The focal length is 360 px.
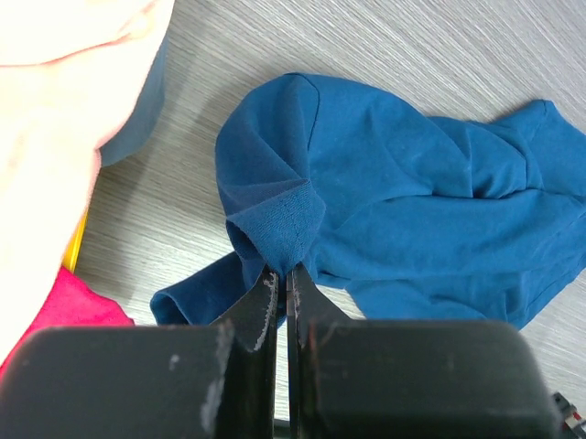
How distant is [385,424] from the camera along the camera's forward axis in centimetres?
2.9

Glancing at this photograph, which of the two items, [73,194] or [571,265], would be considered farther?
[571,265]

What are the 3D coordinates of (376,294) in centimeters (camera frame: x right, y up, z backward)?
(8.4, -7.5, -36.6)

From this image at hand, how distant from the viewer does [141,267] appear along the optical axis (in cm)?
27.6

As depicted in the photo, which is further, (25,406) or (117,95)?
(117,95)

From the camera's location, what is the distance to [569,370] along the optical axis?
55.5 cm

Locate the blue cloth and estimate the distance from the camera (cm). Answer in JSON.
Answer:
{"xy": [411, 183], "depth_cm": 32.6}

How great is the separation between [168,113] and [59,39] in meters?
0.095

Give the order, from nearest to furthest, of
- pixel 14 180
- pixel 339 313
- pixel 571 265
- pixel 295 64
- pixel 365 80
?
1. pixel 339 313
2. pixel 14 180
3. pixel 295 64
4. pixel 365 80
5. pixel 571 265

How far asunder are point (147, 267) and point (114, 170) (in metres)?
0.077

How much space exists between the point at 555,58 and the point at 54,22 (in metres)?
0.482

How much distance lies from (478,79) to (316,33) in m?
0.188

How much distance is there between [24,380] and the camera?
3.0cm

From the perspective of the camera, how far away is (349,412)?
2.9cm

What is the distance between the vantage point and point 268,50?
28.0 centimetres

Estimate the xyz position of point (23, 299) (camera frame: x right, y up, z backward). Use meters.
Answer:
(-0.139, -0.040, -0.183)

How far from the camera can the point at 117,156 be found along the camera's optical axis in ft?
0.653

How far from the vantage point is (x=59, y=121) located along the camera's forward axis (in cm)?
17.3
